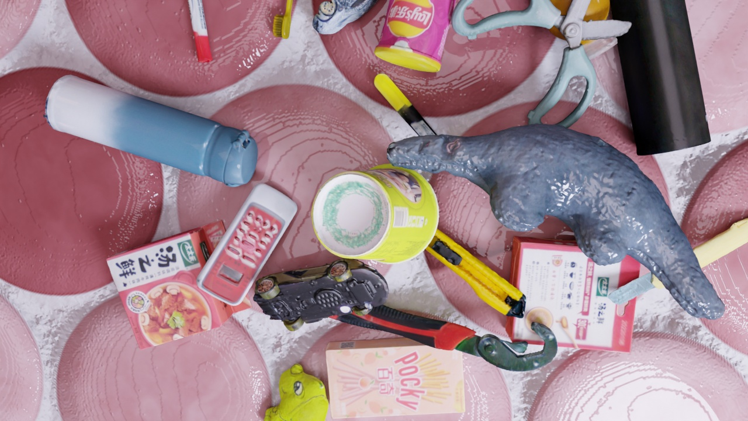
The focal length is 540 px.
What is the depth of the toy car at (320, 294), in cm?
58.9
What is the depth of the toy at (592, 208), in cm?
54.1
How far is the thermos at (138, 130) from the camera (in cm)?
58.7
